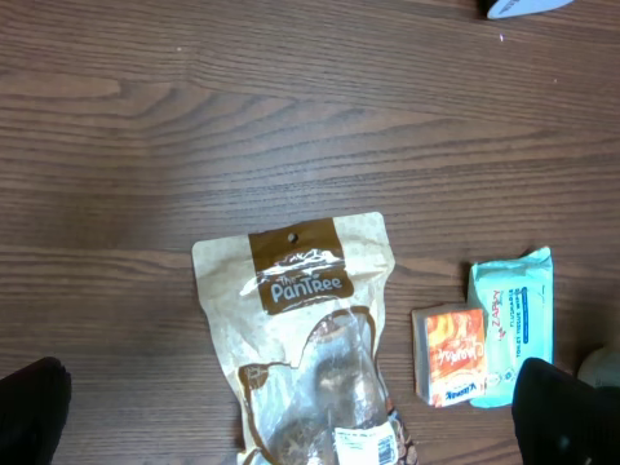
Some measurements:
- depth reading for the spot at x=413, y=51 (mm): 351
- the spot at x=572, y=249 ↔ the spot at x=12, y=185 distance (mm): 468
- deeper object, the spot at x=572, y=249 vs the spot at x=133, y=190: spot at x=572, y=249
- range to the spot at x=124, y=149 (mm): 296
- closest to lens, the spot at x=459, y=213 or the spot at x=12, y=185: spot at x=12, y=185
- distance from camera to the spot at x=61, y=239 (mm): 288
